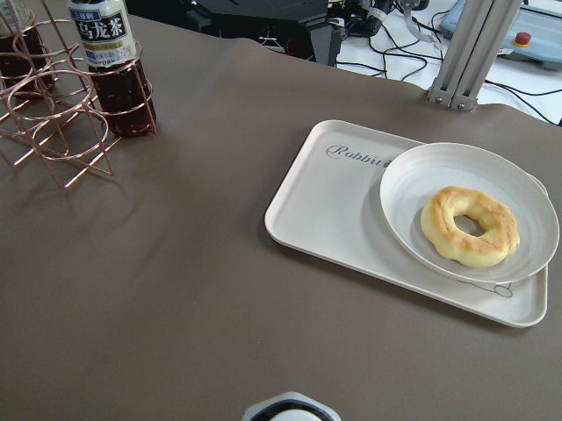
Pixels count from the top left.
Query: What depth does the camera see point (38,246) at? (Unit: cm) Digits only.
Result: 45.1
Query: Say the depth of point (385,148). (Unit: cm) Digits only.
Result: 55.3
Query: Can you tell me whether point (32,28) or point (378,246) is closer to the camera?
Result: point (378,246)
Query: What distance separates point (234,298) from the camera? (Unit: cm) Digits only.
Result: 41.7
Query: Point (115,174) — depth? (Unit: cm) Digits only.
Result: 51.9
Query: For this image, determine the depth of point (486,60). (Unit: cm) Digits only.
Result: 54.0
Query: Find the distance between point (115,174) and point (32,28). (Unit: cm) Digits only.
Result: 23.3
